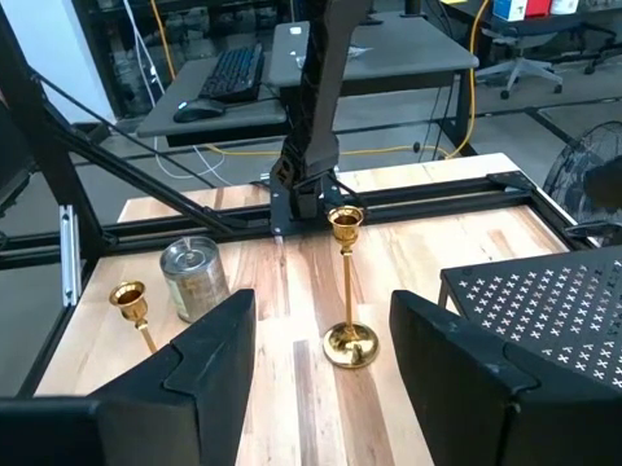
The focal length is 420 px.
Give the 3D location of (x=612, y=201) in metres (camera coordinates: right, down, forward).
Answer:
(0.163, -0.017, 0.233)

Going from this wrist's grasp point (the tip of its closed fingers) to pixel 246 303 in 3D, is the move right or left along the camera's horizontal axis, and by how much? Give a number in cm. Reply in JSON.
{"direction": "left", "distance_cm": 2.0}

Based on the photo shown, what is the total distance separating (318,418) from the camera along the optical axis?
437mm

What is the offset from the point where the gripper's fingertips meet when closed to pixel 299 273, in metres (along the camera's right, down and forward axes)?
(-0.022, 0.042, 0.511)

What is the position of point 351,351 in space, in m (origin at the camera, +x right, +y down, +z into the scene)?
(0.047, 0.139, 0.494)

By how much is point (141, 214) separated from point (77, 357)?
0.322 metres

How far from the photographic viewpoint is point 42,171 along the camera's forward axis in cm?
58.0

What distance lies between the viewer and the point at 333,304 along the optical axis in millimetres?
565

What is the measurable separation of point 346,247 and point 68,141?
0.429 metres

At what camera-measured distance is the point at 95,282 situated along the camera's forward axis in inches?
25.12

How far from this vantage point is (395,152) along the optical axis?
2.683 m

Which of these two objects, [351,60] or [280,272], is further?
[351,60]

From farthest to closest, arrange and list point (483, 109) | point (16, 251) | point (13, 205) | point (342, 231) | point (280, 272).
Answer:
point (483, 109), point (13, 205), point (16, 251), point (280, 272), point (342, 231)

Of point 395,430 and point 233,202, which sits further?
point 233,202

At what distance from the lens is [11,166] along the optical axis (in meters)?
2.844

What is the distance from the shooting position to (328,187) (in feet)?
2.410

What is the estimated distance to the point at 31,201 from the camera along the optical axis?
269.1 centimetres

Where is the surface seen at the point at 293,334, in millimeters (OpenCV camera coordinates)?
(-23, 129, 530)

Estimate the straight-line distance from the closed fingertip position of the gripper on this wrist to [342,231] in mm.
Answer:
284

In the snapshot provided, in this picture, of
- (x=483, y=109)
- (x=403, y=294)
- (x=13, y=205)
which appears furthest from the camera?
(x=483, y=109)

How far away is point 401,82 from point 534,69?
9.977ft

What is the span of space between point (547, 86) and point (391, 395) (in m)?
3.706

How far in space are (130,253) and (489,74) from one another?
352.8 centimetres

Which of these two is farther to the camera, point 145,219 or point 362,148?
point 362,148

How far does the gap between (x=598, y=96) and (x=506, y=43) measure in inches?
31.62

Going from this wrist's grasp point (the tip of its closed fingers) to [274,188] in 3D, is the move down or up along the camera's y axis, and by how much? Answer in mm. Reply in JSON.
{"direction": "up", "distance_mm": 101}

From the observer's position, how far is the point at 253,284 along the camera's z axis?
0.611 meters
